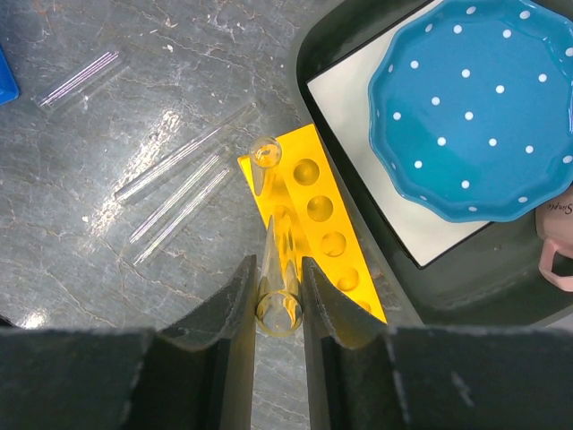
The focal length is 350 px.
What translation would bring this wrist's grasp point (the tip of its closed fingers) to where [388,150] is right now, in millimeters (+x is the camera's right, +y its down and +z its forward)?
(96, -80, 171)

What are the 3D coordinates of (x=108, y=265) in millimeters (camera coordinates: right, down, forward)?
(-195, 55, 385)

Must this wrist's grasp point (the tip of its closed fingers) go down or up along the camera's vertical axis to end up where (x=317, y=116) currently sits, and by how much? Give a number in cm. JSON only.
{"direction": "up", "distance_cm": 11.4}

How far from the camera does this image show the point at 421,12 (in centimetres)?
31.9

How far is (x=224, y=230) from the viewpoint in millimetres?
381

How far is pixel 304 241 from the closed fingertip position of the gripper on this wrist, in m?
0.138

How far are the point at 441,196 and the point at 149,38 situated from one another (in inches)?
13.03

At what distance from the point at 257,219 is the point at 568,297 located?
0.315m

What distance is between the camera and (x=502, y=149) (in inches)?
12.45

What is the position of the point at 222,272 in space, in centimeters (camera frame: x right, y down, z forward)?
(-6.9, 6.3, 38.6)

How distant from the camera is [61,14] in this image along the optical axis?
355 millimetres

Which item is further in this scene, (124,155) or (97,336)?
(124,155)

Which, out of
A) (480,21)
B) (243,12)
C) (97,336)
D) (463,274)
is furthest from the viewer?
(463,274)

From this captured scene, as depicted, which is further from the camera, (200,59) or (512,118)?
(200,59)

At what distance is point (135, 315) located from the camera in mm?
392

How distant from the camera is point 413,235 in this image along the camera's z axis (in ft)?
1.119

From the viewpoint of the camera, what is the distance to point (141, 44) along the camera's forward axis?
1.177 ft

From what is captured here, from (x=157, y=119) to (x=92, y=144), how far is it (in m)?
0.075

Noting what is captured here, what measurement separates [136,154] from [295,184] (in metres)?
0.193

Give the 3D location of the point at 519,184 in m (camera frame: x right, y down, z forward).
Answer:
(0.214, -0.028, 0.316)

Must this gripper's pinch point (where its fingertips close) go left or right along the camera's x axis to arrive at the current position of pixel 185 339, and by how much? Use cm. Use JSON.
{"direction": "left", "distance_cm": 1.7}

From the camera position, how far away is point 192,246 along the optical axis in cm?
38.3

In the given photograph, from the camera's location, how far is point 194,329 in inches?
2.94

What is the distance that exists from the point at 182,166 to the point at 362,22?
0.752 ft

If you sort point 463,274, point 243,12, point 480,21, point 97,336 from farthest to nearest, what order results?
point 463,274, point 243,12, point 480,21, point 97,336

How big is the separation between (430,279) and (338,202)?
173 mm
